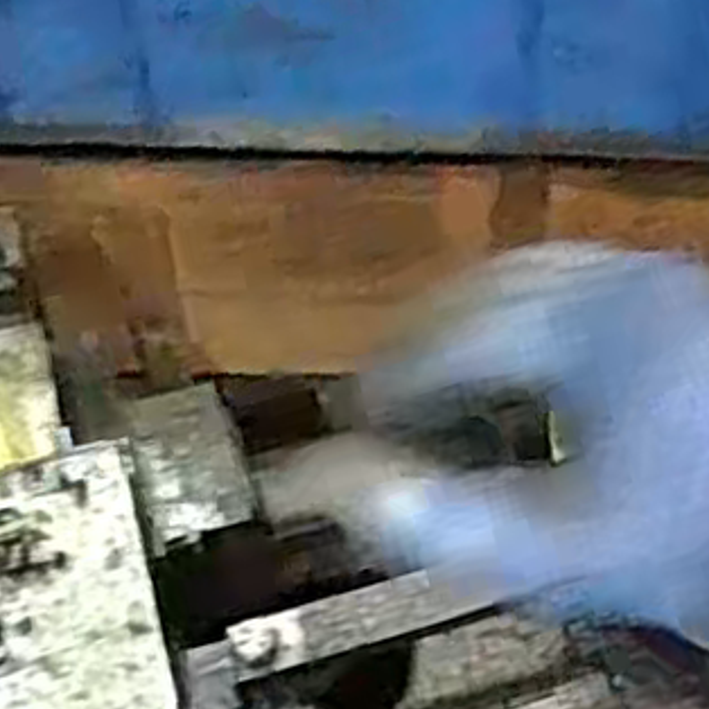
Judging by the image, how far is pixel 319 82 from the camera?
559mm

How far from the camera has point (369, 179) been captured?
0.61 metres

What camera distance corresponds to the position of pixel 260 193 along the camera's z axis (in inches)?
24.57

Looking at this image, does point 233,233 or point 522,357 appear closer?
point 522,357

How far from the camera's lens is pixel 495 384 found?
308mm

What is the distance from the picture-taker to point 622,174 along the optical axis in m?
0.60

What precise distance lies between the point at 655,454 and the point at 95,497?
215 millimetres

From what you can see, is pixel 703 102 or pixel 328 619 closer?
pixel 328 619

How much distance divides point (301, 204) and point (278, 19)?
11.2 centimetres

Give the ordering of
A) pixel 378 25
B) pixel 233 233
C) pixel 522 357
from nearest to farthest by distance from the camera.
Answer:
pixel 522 357 < pixel 378 25 < pixel 233 233

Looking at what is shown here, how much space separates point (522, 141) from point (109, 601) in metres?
0.25

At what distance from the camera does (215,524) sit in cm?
50.2

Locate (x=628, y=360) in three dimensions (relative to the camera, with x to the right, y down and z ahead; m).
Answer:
(0.059, 0.001, 0.302)

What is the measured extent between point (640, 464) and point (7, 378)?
0.998 ft

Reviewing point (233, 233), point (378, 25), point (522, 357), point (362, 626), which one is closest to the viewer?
point (522, 357)

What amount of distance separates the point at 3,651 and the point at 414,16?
27.1 centimetres

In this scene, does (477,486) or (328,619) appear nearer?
(477,486)

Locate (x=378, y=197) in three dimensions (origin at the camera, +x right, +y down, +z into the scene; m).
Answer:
(0.011, -0.070, 0.620)

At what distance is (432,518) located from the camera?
0.31m

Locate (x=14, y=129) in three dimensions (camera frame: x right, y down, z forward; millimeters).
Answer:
(-145, -96, 592)

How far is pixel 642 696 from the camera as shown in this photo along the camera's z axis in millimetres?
496

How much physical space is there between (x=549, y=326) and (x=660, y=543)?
51mm

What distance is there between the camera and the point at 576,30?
0.52 m
